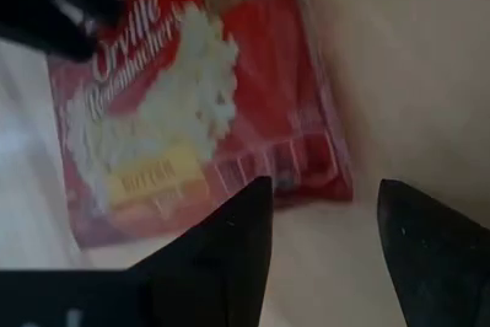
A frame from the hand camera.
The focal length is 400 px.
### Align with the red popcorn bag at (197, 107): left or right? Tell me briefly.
left

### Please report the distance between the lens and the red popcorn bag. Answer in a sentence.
It's about 13.3 cm away.

